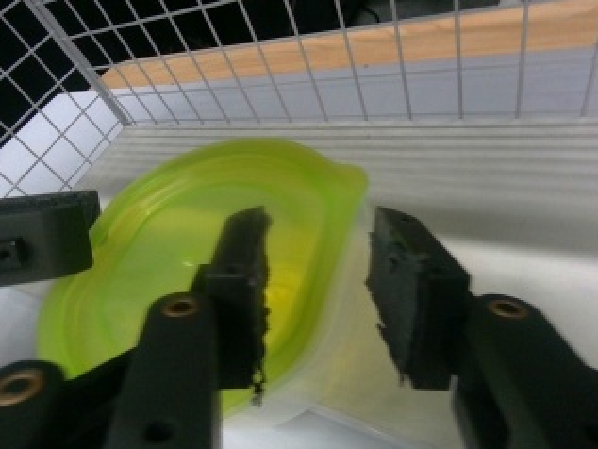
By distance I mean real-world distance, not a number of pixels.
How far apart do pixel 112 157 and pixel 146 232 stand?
0.637ft

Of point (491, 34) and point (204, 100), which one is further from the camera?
point (204, 100)

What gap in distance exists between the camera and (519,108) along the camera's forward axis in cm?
19.9

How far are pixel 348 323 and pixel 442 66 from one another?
0.627ft

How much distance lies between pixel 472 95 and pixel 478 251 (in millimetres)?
100

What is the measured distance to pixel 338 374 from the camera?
152 millimetres

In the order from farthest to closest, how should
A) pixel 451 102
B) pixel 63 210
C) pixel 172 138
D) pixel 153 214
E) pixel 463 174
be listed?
pixel 172 138 > pixel 451 102 > pixel 463 174 > pixel 153 214 > pixel 63 210

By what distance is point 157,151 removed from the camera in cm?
29.2

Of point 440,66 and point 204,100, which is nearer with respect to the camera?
point 440,66

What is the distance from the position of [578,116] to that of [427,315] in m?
0.17

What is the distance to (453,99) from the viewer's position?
22.2 cm

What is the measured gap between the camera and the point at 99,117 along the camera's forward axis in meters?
0.37

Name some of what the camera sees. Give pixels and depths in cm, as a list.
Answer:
- lid [163, 232]: 14.6 cm

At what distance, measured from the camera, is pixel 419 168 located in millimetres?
200

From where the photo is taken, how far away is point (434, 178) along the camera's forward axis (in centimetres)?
19.3

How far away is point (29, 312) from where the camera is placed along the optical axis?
25.1 cm

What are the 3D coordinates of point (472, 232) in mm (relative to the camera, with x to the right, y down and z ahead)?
(70, 3, 169)

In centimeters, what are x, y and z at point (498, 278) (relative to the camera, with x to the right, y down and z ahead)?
(7.3, 2.0, 15.4)
